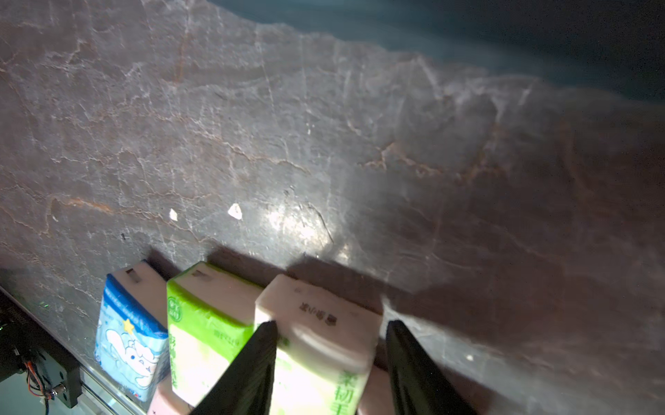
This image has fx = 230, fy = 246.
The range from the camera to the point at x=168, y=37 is eleven centimetres.
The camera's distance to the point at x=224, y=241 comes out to thirteen centimetres.
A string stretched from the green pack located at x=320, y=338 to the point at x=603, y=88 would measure twelve centimetres.
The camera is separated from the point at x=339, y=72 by nine centimetres.
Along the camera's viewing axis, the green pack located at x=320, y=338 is nine centimetres out.
